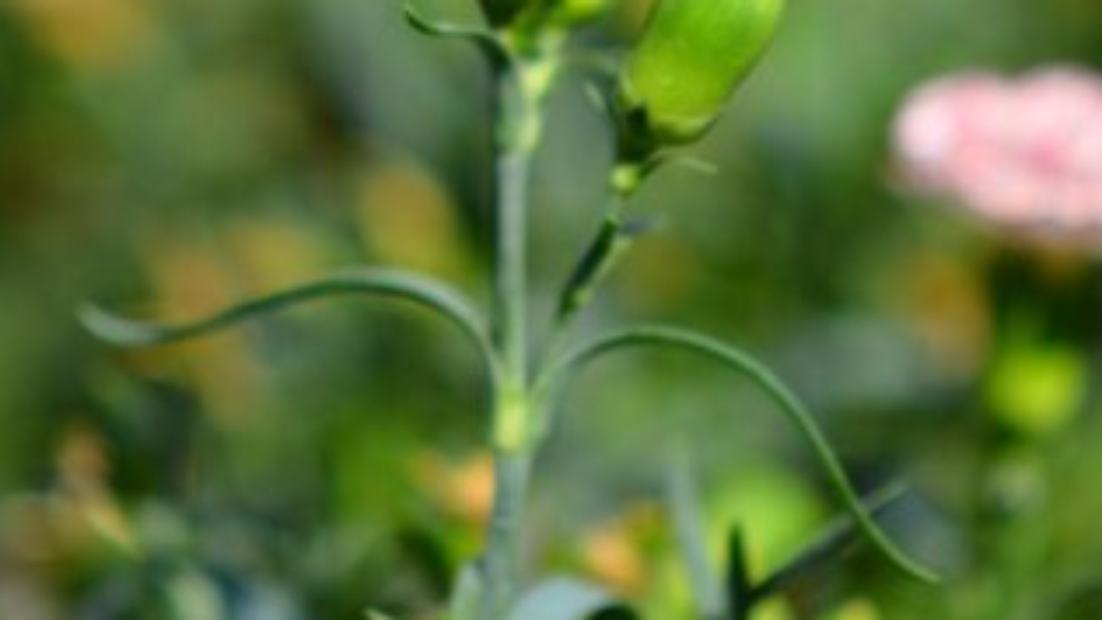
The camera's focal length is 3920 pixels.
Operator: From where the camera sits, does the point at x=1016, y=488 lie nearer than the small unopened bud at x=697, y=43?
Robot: Nope
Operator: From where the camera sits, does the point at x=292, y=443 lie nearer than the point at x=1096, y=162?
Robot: Nope
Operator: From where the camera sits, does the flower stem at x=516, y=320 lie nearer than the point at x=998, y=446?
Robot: Yep
